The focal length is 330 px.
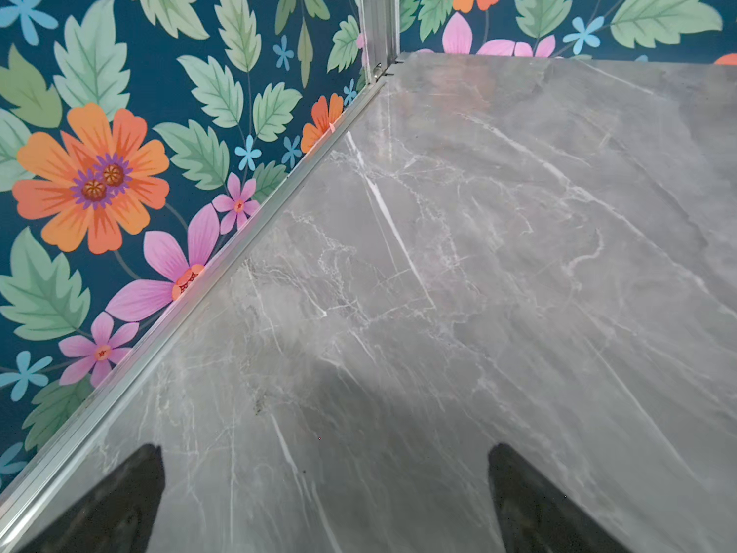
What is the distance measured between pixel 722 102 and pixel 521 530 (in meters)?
0.37

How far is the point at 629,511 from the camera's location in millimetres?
157

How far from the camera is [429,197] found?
276 millimetres

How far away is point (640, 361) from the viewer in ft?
0.63

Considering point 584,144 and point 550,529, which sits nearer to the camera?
point 550,529

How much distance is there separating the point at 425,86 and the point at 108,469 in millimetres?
422

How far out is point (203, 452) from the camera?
7.11 inches

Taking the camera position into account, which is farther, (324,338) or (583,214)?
(583,214)

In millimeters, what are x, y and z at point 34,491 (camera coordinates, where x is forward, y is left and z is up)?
(179, 203, -122)

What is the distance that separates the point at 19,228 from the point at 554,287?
33.2 centimetres

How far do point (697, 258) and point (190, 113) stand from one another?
14.32 inches

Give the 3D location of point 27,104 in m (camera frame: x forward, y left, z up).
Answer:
(0.169, 0.198, 0.094)

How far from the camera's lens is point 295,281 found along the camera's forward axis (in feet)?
0.80

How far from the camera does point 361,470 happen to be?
171 mm

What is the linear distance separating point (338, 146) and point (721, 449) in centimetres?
31.9

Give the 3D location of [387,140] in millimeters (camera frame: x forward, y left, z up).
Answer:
(328, -17, 125)

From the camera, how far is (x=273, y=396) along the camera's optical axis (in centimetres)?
19.6

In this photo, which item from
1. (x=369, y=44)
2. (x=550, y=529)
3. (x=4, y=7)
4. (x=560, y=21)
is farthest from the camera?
(x=369, y=44)

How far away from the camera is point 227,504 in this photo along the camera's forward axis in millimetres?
166

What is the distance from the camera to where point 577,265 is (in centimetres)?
22.6

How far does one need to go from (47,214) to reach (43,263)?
31 mm

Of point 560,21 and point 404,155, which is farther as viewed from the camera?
point 560,21

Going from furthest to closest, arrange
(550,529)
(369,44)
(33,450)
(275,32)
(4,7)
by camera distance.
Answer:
(369,44) → (275,32) → (33,450) → (4,7) → (550,529)
